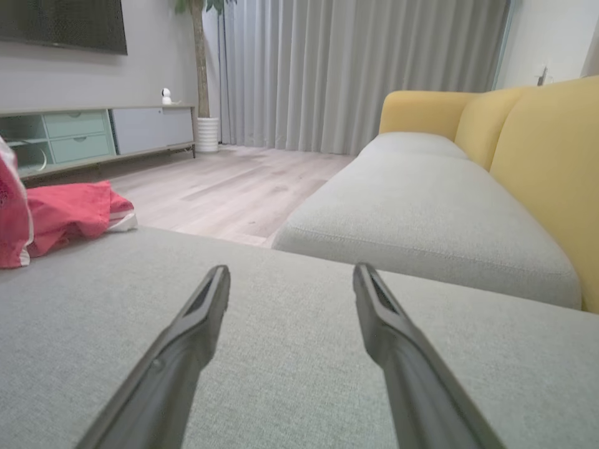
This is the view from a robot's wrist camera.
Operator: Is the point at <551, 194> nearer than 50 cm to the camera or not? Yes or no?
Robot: no
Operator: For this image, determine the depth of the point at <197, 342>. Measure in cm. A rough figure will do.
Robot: 8 cm
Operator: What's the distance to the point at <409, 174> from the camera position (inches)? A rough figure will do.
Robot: 38 in
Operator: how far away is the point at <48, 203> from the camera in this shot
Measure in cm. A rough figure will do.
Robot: 39 cm
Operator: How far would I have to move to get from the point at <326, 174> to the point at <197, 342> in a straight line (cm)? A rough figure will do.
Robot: 265 cm
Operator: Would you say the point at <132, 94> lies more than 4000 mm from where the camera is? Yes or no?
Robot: no
